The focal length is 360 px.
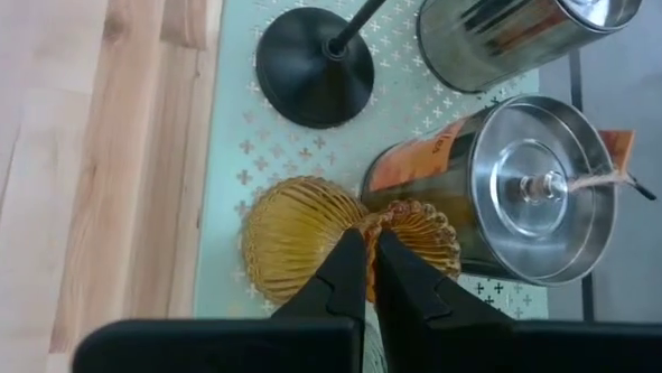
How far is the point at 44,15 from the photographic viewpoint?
0.291 metres

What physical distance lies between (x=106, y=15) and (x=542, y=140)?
346 mm

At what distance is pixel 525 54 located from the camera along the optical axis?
195 mm

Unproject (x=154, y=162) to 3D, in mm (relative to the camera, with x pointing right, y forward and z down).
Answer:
(-150, 309, -20)

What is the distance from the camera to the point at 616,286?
177.3 centimetres

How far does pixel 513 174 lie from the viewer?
12.8cm

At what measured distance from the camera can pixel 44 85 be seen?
286 millimetres

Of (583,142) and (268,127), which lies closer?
(583,142)

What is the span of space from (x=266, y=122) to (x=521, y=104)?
120 mm

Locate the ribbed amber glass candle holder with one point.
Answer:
[313,236]

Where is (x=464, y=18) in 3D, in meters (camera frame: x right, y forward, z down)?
(0.074, 0.200, -0.094)

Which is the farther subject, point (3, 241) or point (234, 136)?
point (3, 241)

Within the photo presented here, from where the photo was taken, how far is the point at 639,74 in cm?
206.4

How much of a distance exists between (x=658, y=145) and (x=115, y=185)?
271.5cm

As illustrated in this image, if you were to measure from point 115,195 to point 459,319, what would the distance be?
30.9 cm

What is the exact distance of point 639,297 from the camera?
5.909 feet

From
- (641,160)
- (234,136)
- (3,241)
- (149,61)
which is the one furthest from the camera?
(641,160)

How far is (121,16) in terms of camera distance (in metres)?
0.312
